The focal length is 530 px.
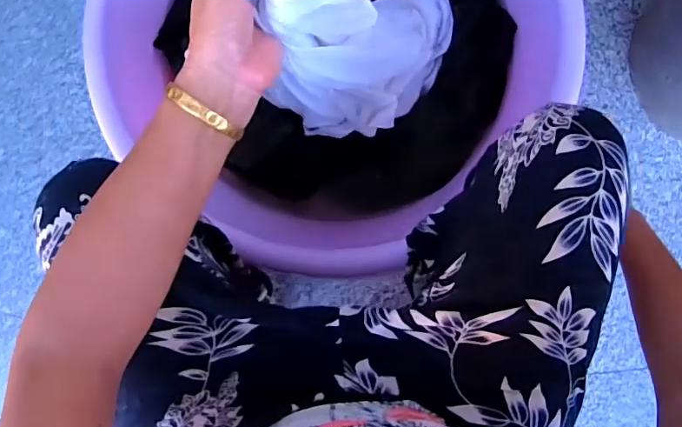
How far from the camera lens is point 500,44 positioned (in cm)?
63.9

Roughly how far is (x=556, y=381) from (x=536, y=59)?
1.215 ft

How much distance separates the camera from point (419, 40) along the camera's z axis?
588 millimetres

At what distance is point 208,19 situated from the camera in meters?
0.305

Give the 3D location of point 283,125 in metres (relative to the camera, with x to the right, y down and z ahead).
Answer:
(-0.068, -0.104, 0.627)

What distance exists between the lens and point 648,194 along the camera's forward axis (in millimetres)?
699

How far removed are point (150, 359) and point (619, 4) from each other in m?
0.785

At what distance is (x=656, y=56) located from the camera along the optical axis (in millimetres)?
642

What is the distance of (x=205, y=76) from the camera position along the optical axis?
0.310 m

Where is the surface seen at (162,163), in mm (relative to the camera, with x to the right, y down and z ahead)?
(-108, -29, 311)

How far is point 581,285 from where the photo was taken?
331 mm

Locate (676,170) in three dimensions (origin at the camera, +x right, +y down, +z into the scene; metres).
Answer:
(0.515, -0.040, 0.695)

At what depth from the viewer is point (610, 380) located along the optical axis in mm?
698

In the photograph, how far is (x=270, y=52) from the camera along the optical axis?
33.5 cm
